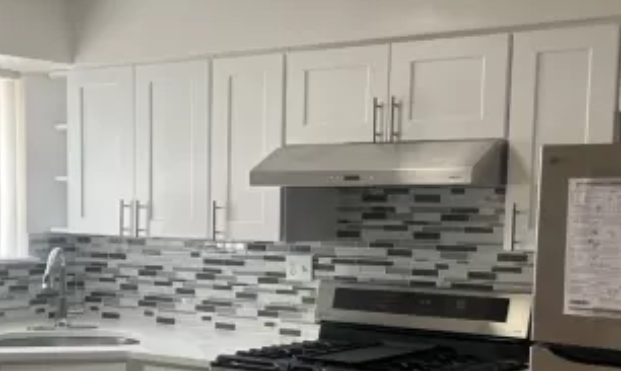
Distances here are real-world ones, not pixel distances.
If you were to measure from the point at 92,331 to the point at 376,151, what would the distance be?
156 cm

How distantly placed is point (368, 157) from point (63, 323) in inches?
70.2

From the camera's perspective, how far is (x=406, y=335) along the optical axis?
3875 mm

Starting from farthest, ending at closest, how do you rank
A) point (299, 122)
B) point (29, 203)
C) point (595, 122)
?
point (29, 203), point (299, 122), point (595, 122)

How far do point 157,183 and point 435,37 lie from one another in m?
1.36

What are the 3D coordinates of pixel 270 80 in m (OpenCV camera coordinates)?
(-0.15, -0.39, 3.97)

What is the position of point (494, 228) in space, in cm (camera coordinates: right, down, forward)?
(65, 15, 375)

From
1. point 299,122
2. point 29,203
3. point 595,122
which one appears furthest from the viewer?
point 29,203

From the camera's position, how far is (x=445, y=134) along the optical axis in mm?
3542

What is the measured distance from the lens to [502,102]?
11.2 ft

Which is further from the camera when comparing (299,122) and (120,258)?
(120,258)

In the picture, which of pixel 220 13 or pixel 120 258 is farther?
pixel 120 258

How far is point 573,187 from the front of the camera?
2.77 m

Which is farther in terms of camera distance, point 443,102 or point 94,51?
point 94,51

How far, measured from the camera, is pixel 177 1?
4246mm

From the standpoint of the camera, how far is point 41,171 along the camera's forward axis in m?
4.68

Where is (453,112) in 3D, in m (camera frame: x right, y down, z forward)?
(0.47, -0.24, 3.53)

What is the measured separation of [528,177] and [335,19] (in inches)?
37.0

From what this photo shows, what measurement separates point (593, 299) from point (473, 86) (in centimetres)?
101

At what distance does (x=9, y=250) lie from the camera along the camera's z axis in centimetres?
470

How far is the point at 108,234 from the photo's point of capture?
4.45 metres

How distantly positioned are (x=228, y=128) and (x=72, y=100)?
0.88m

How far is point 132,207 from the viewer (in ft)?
14.3
